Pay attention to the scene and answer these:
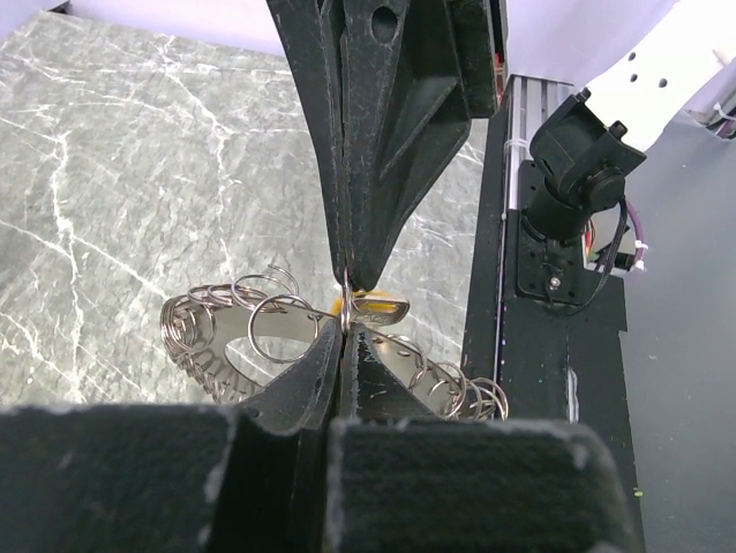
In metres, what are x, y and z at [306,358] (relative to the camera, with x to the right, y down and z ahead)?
(-0.015, 0.020, 0.109)

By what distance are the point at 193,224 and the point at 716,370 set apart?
543 mm

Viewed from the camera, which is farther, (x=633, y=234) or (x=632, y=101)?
(x=633, y=234)

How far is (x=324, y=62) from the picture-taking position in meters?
0.130

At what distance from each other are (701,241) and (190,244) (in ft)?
1.867

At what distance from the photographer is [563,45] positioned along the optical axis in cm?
62.9

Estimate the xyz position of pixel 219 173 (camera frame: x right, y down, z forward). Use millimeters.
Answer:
(-173, -120, 527)

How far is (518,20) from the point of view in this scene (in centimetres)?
61.1

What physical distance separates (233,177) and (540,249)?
35.4 centimetres

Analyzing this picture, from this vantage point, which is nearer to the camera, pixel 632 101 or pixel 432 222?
pixel 632 101

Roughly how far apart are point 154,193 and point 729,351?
62.1 cm

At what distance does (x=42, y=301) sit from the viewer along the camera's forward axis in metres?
0.421

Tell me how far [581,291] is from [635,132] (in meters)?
0.162

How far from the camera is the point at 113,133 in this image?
0.552 m

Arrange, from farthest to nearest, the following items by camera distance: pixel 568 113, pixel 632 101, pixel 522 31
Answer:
pixel 522 31 > pixel 568 113 > pixel 632 101

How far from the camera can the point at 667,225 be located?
1.722 ft

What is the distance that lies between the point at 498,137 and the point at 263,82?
33.3 cm

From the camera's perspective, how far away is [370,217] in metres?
0.141

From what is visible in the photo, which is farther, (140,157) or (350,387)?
(140,157)

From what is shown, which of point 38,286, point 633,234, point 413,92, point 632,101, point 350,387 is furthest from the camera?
point 633,234

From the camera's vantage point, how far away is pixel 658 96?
1.139 ft

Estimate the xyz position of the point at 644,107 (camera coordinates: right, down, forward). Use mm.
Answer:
(218, -133, 355)

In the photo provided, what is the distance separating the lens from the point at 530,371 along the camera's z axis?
41.3 centimetres
